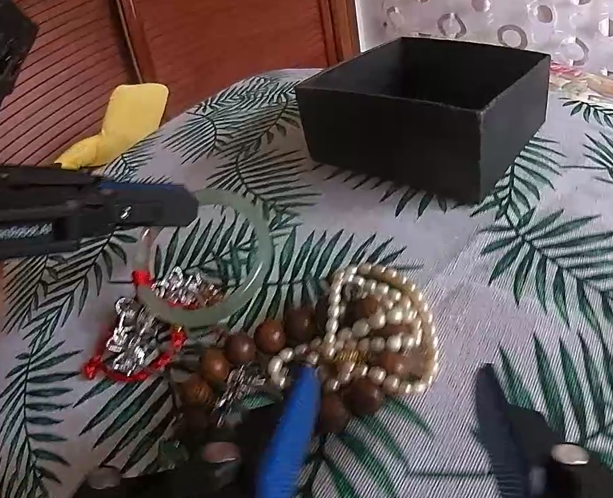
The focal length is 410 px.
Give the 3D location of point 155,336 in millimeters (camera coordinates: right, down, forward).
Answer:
(-78, 42, 194)

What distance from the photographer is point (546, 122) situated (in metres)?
0.27

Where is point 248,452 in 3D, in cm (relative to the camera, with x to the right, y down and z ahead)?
(-1.4, 4.2, 7.9)

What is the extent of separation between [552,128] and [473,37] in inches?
78.02

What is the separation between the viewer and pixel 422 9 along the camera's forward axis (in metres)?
1.90

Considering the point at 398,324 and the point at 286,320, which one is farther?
the point at 286,320

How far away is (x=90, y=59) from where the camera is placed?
2.540 ft

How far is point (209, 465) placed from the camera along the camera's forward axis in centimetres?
7.4

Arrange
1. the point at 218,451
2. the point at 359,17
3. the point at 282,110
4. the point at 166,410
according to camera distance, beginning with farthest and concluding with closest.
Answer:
1. the point at 359,17
2. the point at 282,110
3. the point at 166,410
4. the point at 218,451

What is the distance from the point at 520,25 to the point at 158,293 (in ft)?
6.96

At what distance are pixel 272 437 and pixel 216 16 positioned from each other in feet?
3.69

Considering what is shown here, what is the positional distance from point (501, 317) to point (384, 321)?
5.0 cm

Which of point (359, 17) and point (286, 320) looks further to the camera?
point (359, 17)

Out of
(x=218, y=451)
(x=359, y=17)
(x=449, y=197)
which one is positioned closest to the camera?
(x=218, y=451)

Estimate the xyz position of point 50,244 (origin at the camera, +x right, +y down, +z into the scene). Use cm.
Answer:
(-10.1, -0.3, 13.7)

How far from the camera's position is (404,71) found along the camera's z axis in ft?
1.03

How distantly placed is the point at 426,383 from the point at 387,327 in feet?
0.09

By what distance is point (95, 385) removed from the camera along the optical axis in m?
0.18

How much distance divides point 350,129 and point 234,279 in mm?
110

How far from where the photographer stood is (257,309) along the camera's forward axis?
192mm

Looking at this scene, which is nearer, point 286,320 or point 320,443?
point 320,443

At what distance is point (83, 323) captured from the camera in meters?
0.22

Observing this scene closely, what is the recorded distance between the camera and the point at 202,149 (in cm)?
35.9
